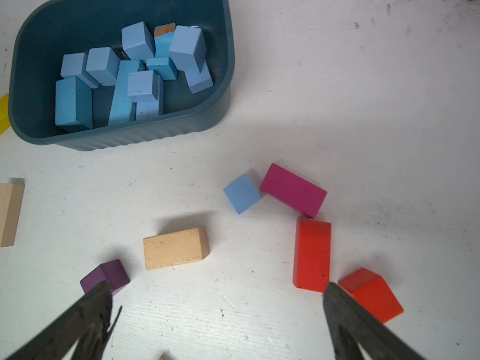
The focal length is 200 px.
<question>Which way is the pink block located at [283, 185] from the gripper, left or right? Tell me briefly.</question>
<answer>Looks like right.</answer>
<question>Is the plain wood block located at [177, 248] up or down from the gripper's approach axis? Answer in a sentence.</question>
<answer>It's down in the gripper's frame.</answer>
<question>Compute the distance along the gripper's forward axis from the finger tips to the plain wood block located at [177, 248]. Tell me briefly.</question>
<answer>Something like 86 millimetres.</answer>
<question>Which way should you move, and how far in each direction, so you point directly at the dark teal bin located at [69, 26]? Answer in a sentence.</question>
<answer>It needs 198 millimetres left and 136 millimetres up.</answer>
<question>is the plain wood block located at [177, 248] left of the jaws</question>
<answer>Yes.</answer>
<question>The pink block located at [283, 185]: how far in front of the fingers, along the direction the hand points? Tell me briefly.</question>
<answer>121 millimetres forward.</answer>
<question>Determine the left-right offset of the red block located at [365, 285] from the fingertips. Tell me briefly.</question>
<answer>124 millimetres right or so.</answer>
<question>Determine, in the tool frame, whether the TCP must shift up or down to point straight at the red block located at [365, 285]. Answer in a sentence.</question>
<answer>It's down in the gripper's frame.</answer>
